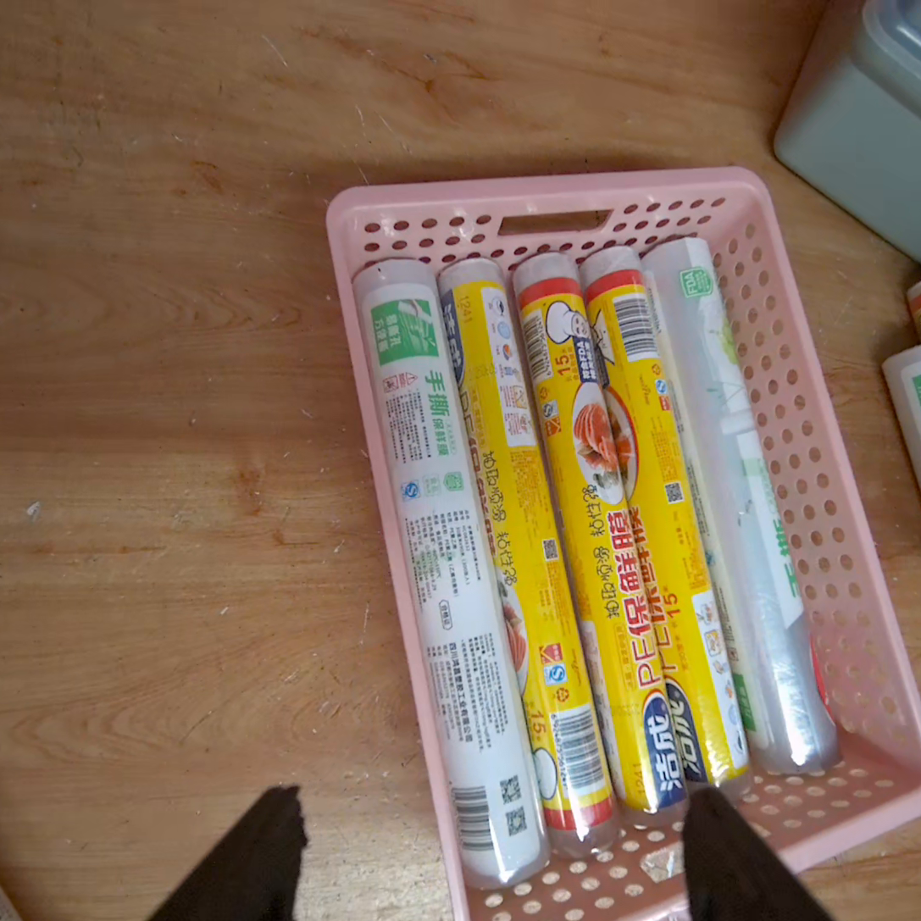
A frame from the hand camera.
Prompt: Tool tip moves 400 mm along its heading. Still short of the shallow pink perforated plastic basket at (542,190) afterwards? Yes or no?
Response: No.

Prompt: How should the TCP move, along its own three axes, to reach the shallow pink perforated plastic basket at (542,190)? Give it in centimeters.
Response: 3 cm to the right, then 9 cm up, then 27 cm forward.

